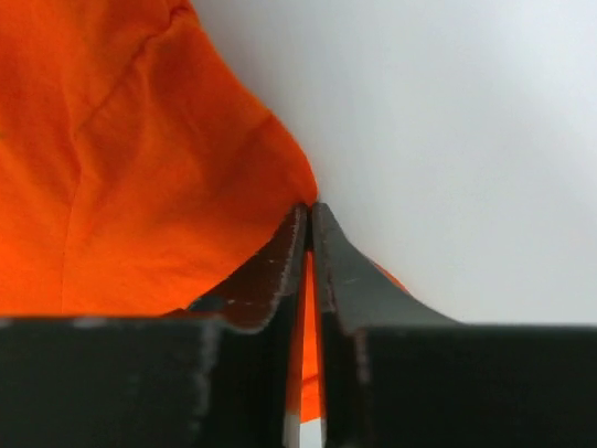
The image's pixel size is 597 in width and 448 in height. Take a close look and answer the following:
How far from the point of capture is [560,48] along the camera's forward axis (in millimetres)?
123

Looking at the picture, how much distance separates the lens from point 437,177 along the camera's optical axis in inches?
5.67

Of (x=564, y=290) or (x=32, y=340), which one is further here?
(x=564, y=290)

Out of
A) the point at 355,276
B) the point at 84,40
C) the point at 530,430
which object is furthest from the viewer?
the point at 84,40

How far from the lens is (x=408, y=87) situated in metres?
0.13

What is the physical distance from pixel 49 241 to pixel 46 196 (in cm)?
1.9

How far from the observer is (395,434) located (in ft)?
0.10

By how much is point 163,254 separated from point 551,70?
0.14 metres

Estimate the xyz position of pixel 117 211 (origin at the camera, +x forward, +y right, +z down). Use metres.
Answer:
(0.153, -0.064, -0.005)

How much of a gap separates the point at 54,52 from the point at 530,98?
150 millimetres

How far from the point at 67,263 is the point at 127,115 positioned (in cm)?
6.7

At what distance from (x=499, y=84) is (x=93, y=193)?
0.460ft

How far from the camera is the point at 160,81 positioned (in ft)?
0.44

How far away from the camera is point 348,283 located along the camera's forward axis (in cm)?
8.9

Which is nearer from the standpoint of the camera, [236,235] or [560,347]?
[560,347]

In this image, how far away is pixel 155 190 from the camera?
0.492 ft

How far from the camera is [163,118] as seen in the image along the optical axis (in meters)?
0.14

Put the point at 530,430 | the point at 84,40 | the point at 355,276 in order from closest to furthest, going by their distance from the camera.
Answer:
the point at 530,430, the point at 355,276, the point at 84,40

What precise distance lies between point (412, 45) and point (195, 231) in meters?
0.10

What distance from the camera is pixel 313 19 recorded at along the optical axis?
124 mm

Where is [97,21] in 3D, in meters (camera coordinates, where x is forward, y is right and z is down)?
(0.128, -0.061, -0.061)

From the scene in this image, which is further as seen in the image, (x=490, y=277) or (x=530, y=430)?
(x=490, y=277)

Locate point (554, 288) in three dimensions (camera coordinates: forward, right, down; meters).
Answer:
(0.161, 0.098, 0.024)
